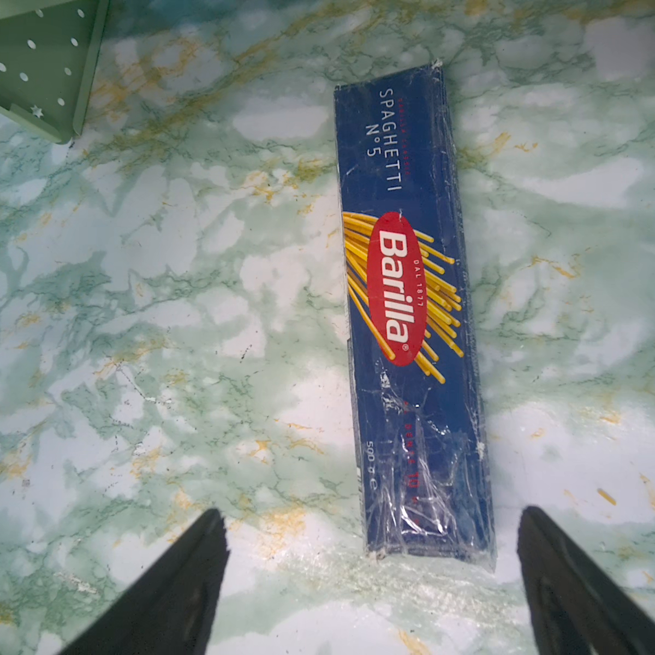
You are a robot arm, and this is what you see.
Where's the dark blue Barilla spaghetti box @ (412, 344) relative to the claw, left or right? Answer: Right
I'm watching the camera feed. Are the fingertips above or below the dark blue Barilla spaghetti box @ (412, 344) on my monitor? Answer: Below
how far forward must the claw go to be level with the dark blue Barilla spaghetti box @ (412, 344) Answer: Around 10.6 centimetres
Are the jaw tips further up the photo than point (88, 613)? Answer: Yes
